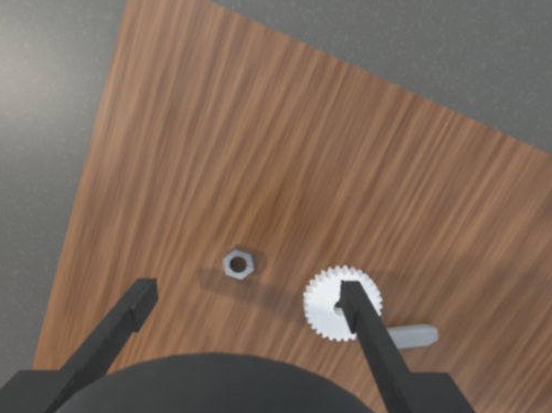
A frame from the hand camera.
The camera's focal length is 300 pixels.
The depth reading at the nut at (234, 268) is 18 centimetres.
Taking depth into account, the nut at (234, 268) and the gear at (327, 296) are 6 centimetres apart.
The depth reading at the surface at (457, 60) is 16 centimetres.
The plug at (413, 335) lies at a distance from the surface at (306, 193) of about 11 centimetres.
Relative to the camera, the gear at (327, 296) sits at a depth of 18 centimetres.
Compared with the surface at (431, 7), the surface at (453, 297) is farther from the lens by 4 centimetres.
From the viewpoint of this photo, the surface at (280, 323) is 19 centimetres away.
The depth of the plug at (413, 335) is 19 centimetres.
